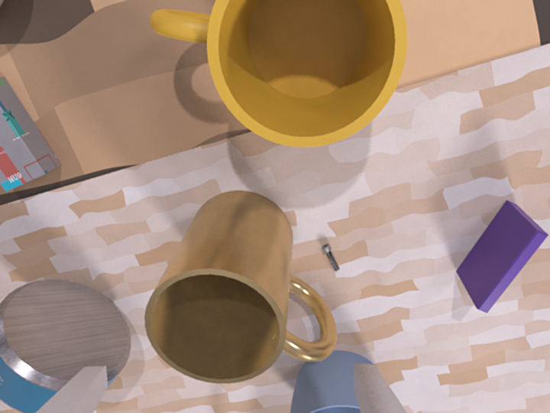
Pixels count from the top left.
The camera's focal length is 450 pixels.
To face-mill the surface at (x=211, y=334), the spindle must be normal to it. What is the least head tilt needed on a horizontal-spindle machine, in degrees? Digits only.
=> 0
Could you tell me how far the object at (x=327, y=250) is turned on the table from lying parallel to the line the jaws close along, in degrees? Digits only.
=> 64
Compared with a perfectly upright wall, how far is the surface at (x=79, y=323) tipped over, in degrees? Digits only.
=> 0
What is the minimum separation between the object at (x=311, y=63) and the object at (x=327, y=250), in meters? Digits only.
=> 0.090
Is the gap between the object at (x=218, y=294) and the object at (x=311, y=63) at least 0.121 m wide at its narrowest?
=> no
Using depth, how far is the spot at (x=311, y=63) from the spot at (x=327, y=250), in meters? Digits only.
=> 0.116
